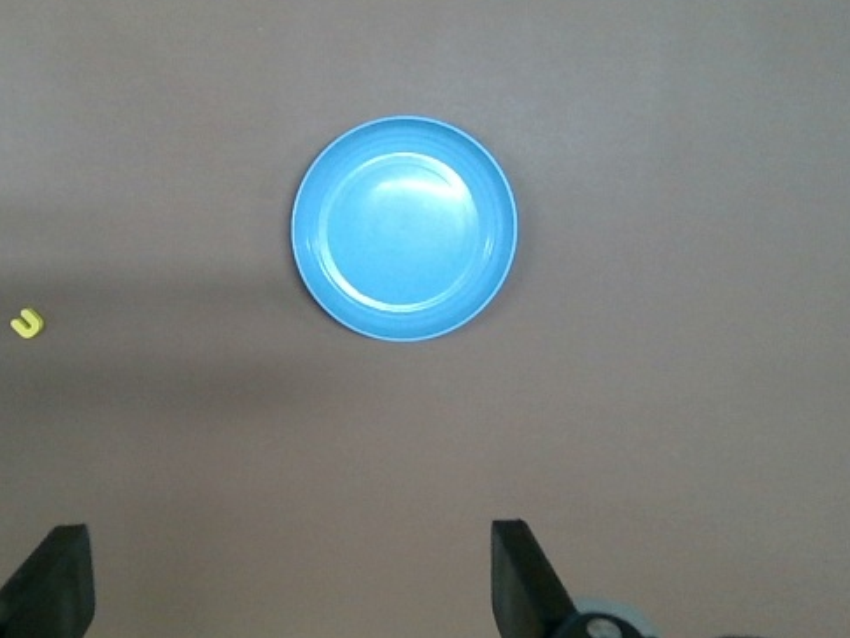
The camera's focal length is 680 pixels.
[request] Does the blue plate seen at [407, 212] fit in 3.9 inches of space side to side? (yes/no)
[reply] no
